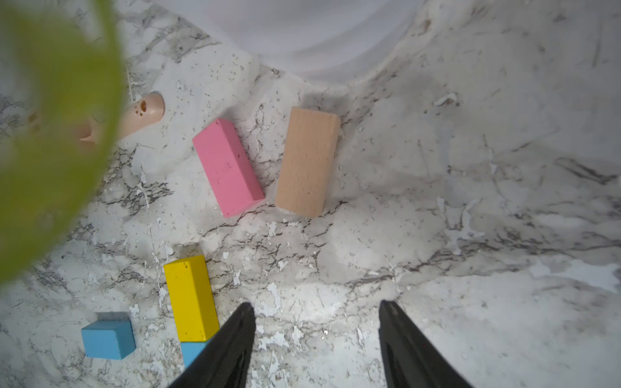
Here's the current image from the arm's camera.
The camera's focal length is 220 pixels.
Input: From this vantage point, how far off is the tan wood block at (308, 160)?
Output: Estimated at 13.3 cm.
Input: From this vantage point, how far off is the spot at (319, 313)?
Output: Estimated at 15.3 cm.
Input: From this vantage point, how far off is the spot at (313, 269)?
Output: Estimated at 15.2 cm.
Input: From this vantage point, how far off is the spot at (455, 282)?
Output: Estimated at 12.4 cm.
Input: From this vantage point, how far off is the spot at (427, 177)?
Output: Estimated at 12.5 cm.
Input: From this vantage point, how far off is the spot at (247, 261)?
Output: Estimated at 16.9 cm.
